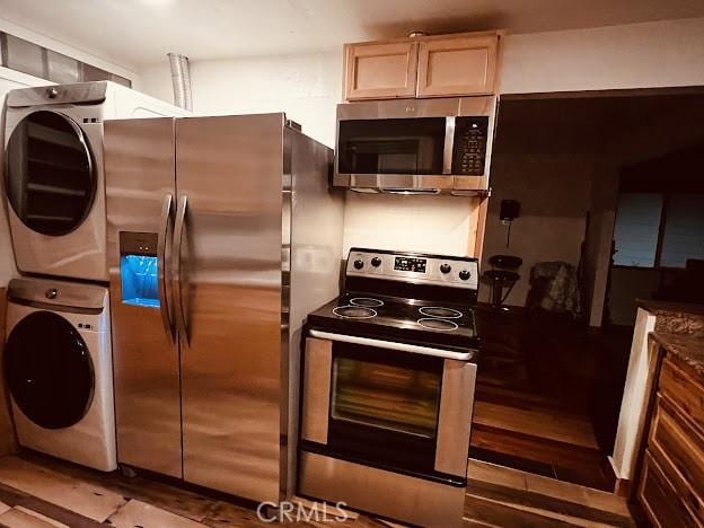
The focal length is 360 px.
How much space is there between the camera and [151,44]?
7.75ft

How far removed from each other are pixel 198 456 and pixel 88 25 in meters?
2.48

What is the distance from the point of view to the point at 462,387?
5.06 ft

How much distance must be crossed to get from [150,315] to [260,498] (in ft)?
3.29

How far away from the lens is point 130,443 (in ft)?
6.12

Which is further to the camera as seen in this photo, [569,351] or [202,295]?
[569,351]

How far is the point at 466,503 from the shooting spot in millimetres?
1851

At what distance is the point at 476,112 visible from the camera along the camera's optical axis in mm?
1700

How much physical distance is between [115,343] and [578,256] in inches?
248

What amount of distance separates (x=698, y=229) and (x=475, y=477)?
506 cm

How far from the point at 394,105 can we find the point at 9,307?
2.27 meters

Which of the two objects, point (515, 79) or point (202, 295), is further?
point (515, 79)

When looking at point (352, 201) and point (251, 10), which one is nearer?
point (251, 10)

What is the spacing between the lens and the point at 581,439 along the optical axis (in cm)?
242

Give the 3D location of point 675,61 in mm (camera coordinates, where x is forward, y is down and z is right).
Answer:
(1805, -1010, 1612)

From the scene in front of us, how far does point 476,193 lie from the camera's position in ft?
6.59

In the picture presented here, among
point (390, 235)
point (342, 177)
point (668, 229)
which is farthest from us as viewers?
point (668, 229)

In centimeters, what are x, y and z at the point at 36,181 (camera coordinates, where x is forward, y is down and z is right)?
(182, -42, -158)

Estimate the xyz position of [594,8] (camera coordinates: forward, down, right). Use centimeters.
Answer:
(170, -120, 114)

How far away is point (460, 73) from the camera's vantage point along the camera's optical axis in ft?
5.86

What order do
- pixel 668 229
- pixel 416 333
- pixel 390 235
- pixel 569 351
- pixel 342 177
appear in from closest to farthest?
1. pixel 416 333
2. pixel 342 177
3. pixel 390 235
4. pixel 569 351
5. pixel 668 229

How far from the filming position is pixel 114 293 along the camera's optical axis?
177 centimetres

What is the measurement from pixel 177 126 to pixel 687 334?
2575mm
